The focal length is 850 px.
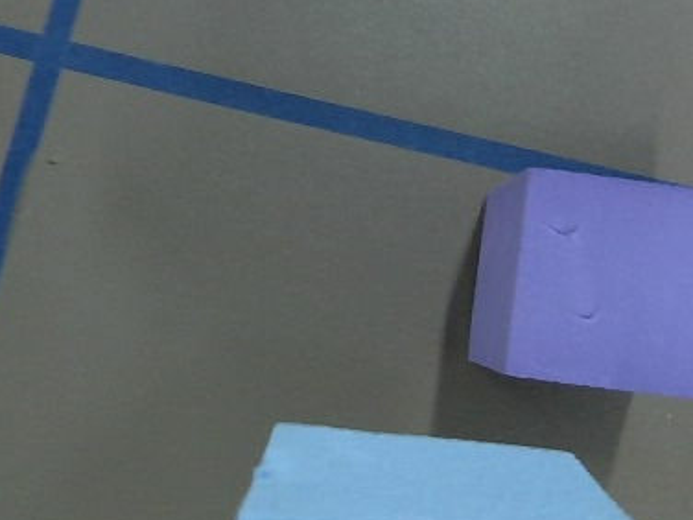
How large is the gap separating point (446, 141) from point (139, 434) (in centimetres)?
14.4

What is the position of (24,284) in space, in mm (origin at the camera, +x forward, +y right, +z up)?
(286, -108, -8)

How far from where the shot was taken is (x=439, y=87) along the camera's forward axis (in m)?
0.294

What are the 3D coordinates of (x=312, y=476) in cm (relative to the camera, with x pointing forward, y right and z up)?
(14.8, -0.6, -3.7)

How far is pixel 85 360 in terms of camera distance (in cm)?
28.5

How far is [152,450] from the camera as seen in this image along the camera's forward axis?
28.5 centimetres

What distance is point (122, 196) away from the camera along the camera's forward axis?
288 mm

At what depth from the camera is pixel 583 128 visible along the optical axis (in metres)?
0.296

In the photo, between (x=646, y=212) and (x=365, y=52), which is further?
(x=365, y=52)

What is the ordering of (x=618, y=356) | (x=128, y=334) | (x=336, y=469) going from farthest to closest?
1. (x=128, y=334)
2. (x=618, y=356)
3. (x=336, y=469)

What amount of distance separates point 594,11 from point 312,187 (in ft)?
0.385

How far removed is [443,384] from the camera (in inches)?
11.44

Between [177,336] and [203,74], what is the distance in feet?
0.295

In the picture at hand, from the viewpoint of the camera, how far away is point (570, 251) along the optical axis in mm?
235

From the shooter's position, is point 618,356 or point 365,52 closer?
point 618,356

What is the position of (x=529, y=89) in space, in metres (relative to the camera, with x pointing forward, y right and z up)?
(0.296, 0.064, 0.060)

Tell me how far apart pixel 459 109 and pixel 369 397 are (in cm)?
10.4

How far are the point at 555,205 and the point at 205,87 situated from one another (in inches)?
5.03

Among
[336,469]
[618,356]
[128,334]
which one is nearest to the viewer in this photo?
[336,469]

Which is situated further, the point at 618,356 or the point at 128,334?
the point at 128,334

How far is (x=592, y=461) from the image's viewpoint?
0.292 m

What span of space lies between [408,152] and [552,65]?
0.059 meters

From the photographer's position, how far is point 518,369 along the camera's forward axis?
0.233 m
